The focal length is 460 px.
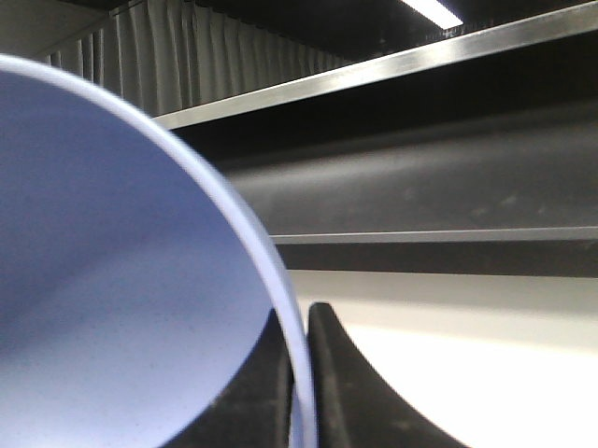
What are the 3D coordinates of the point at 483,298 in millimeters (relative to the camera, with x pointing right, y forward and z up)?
(126, 320, -58)

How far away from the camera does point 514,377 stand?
30.5cm

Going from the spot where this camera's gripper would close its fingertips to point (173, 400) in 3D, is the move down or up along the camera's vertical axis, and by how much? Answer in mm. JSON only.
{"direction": "down", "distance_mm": 28}

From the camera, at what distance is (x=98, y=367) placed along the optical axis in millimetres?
151

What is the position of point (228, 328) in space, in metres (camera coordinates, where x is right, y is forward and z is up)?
(-0.023, 0.139, -0.035)

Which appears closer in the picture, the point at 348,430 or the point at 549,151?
the point at 348,430

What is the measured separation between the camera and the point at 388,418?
0.220ft

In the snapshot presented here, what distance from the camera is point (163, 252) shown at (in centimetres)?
14.2

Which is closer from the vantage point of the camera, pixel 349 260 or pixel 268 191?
pixel 349 260

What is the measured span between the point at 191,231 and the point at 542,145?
0.725 ft

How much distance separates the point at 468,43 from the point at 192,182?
7.22 inches

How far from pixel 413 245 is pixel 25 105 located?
0.218 metres

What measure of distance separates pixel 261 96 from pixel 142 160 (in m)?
0.197

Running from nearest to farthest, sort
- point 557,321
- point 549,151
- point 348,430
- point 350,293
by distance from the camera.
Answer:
1. point 348,430
2. point 549,151
3. point 557,321
4. point 350,293

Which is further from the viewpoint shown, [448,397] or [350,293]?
[350,293]

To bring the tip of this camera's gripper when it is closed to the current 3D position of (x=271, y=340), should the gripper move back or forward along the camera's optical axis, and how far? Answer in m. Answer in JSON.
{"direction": "back", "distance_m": 0.024}

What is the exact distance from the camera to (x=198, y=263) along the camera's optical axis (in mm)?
139

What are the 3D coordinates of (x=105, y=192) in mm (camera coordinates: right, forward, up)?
(-59, 137, 6)

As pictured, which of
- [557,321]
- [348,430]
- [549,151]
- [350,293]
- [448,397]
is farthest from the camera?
[350,293]

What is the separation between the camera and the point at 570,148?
0.849 feet

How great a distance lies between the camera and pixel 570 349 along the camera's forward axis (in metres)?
0.290

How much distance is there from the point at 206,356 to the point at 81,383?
4.4 centimetres

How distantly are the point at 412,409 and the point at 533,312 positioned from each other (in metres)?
0.273

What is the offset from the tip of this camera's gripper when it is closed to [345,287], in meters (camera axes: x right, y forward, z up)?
(0.035, 0.260, -0.028)

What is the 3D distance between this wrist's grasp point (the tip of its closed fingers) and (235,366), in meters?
0.034

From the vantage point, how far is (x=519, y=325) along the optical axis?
307 mm

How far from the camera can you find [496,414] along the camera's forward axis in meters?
0.309
